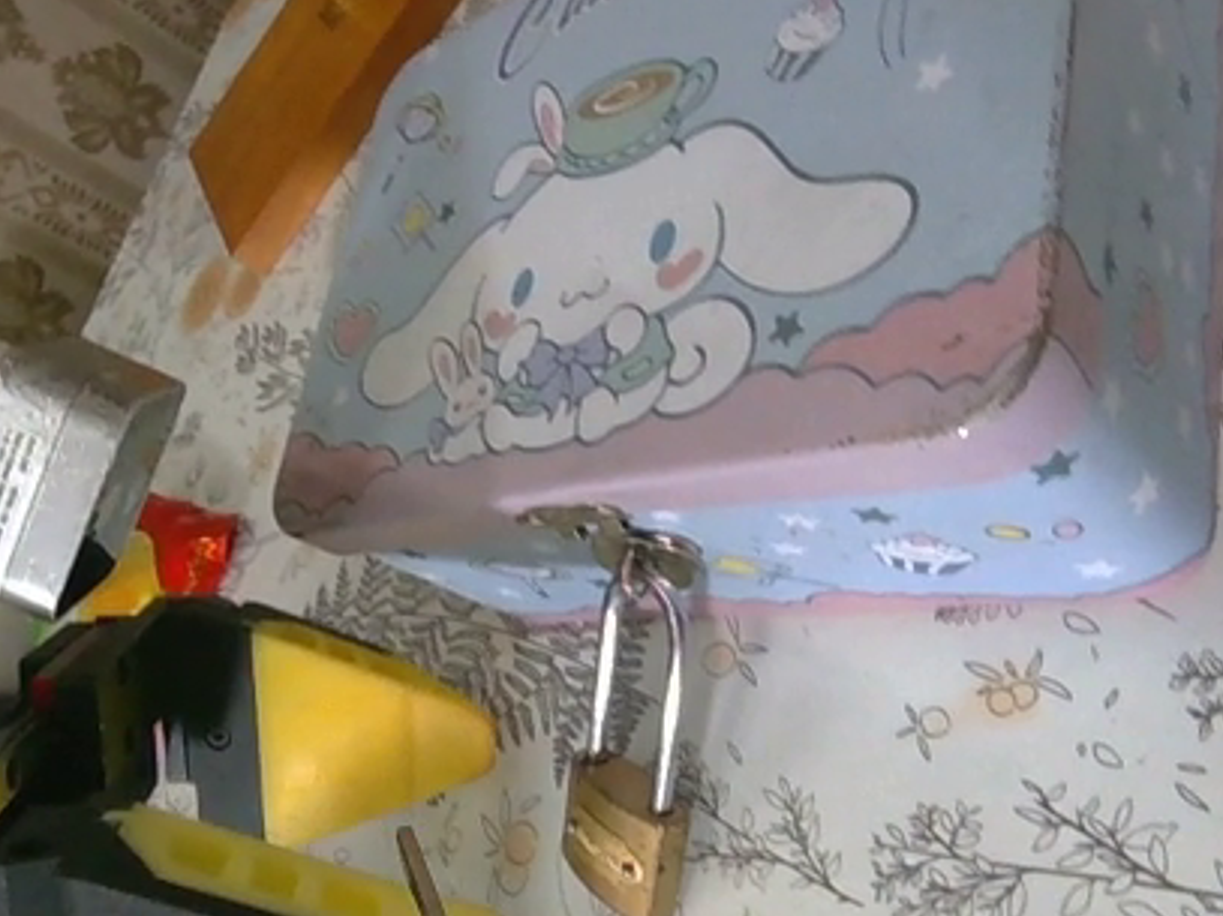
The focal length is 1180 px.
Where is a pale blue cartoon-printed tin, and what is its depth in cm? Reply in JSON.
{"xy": [788, 238], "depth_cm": 17.9}
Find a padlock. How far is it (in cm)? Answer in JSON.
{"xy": [629, 821], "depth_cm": 23.3}
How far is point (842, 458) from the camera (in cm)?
16.0
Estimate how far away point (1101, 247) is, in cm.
15.5
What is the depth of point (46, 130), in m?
0.694
